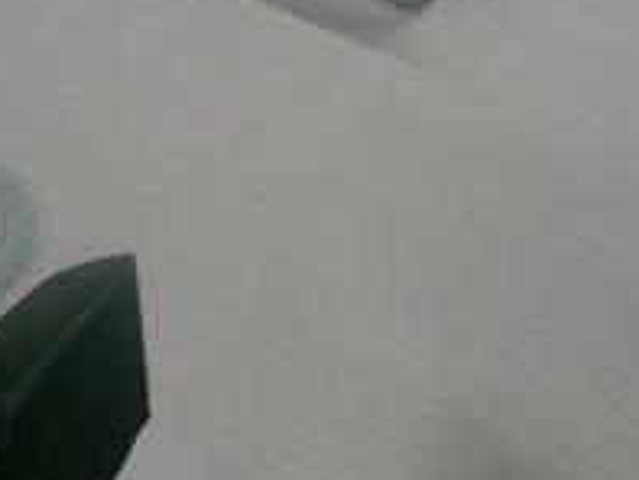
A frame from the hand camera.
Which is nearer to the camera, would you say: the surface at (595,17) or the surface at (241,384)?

The surface at (241,384)

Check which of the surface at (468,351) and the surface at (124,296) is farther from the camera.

The surface at (468,351)

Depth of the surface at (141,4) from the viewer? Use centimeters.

25.9 cm

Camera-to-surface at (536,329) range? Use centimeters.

15.9 cm

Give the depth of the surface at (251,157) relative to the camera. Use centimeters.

20.5 cm

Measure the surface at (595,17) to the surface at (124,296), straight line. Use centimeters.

18.4 cm

